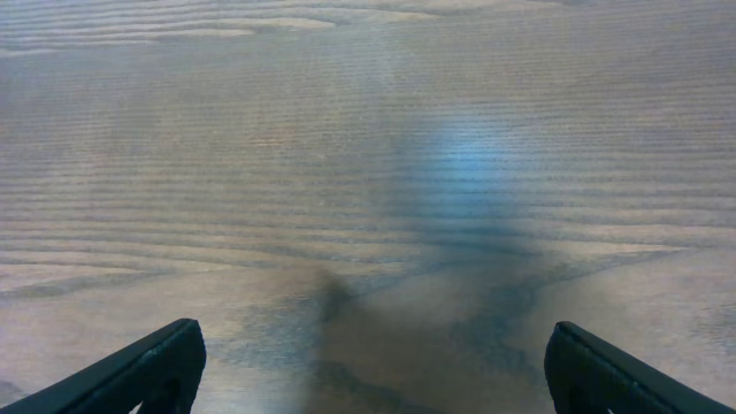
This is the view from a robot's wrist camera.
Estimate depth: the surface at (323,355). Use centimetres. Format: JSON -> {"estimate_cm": 17.1}
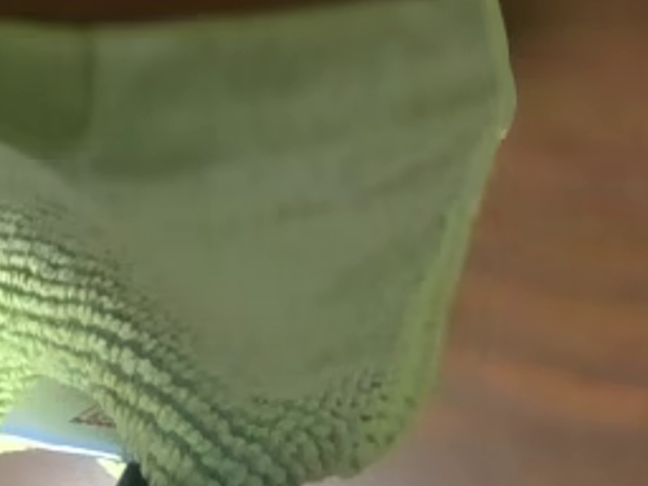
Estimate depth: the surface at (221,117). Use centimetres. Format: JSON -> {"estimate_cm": 28.1}
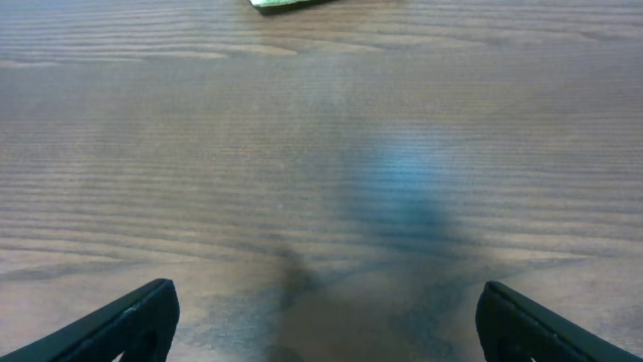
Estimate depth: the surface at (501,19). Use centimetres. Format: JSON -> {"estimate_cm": 28.6}
